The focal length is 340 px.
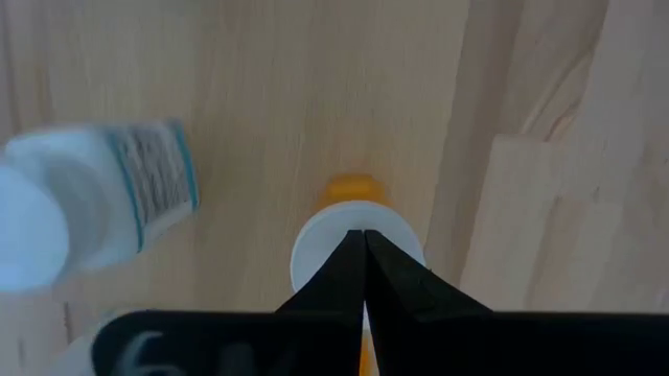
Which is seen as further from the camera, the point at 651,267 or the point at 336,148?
the point at 651,267

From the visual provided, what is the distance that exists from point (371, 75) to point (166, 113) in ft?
0.33

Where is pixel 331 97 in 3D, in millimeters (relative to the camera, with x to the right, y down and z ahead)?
(-2, -45, 161)

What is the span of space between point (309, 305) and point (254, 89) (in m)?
0.13

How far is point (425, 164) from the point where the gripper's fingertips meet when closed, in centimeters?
7.6

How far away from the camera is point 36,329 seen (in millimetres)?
258

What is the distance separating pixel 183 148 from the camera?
0.17 m

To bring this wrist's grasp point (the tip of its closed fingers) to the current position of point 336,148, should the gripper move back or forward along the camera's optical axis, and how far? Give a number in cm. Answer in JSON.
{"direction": "forward", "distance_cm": 5.9}

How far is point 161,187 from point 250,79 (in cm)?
6.3

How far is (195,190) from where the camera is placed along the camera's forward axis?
0.567 feet

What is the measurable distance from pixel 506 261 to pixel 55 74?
0.919ft

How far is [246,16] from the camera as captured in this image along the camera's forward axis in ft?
0.50

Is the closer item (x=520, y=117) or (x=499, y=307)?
(x=520, y=117)

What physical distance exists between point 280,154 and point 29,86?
0.12m

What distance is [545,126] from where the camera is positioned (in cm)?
20.4

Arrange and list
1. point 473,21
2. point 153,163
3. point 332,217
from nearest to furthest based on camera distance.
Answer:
1. point 332,217
2. point 153,163
3. point 473,21

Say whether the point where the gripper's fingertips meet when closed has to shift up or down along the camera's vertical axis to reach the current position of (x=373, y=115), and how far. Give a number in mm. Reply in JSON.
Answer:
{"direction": "up", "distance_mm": 56}

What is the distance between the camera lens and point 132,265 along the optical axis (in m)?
0.19

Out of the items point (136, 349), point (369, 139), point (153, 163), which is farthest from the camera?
point (369, 139)

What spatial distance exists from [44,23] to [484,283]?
288mm

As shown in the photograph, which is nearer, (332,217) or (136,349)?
(136,349)

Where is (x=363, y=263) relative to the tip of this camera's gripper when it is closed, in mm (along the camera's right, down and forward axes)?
(-4, -2, -28)

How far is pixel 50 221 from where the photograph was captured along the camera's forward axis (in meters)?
0.09

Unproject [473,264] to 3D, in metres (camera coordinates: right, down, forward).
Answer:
(0.093, 0.051, 0.231)

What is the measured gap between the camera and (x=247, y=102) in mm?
163

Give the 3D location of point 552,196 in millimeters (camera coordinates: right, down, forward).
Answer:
(139, 4, 216)

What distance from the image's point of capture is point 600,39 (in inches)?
7.48
